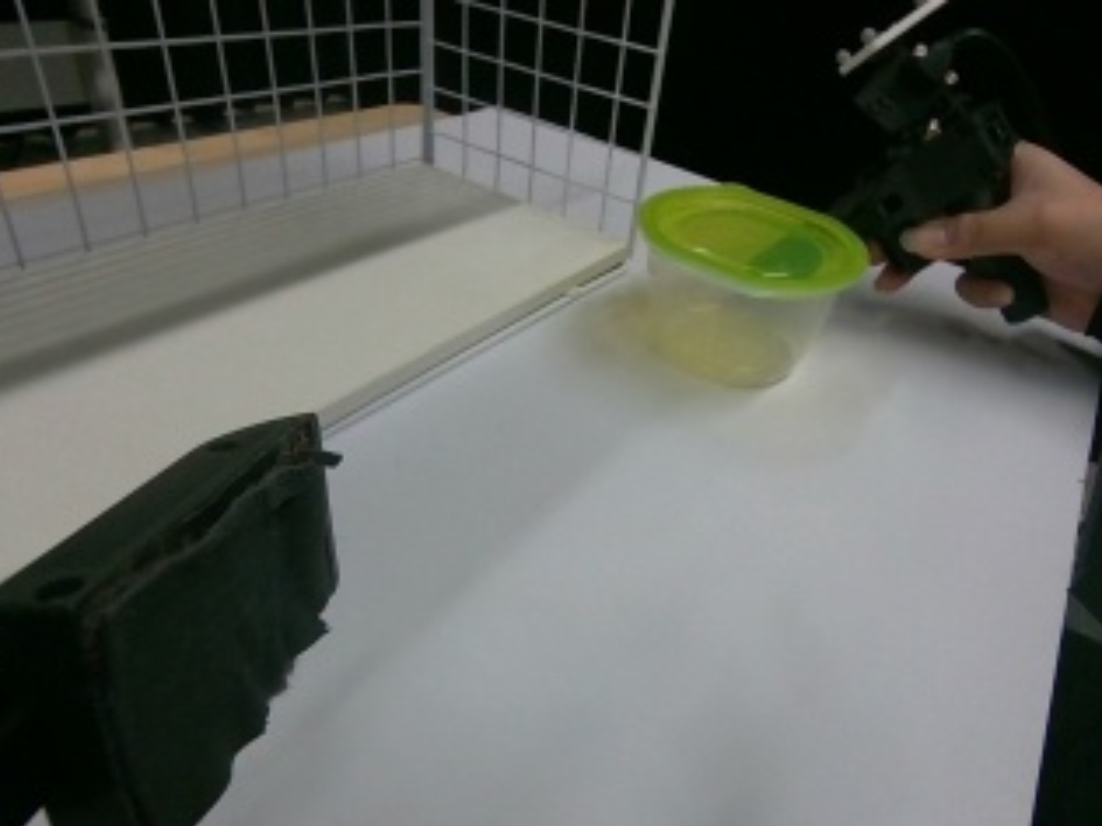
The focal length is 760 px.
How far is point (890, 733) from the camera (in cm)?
21.5
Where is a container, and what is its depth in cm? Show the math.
Pixel: (750, 313)
Edges: (647, 257), (826, 317)
Size in pixels = sqrt((826 - 647)^2 + (317 - 257)^2) = 189 px
Physical size ≈ 8.6 cm
Distance from the camera = focal length * physical size / size in pixels = 760 * 8.6 / 189 = 34.6 cm
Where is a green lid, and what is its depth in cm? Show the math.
Pixel: (743, 236)
Edges: (646, 204), (854, 279)
Size in pixels = sqrt((854 - 646)^2 + (279 - 204)^2) = 221 px
Physical size ≈ 10.0 cm
Distance from the camera = focal length * physical size / size in pixels = 760 * 10.0 / 221 = 34.4 cm
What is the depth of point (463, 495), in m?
0.266
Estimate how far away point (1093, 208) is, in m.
0.357
